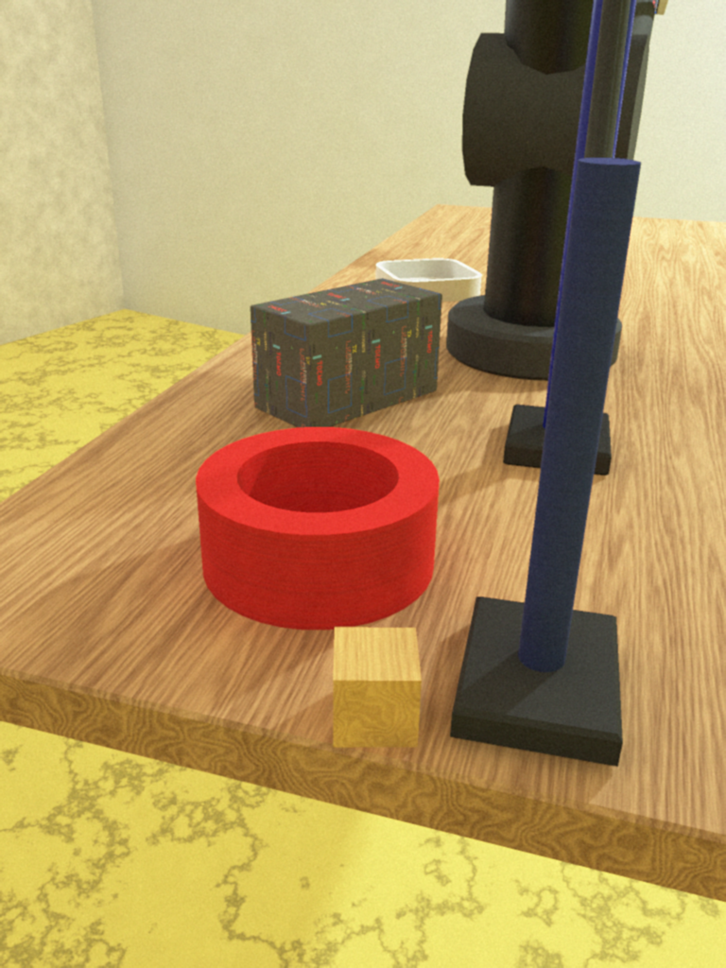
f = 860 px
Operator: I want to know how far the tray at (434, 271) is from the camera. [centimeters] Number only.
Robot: 95.4
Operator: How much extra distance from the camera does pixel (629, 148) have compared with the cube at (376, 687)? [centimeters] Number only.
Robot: 29.7
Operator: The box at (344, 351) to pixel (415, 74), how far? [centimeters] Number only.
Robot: 274.4
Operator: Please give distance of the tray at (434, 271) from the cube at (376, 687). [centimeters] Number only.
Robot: 72.8
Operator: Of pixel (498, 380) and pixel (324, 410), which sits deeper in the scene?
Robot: pixel (498, 380)
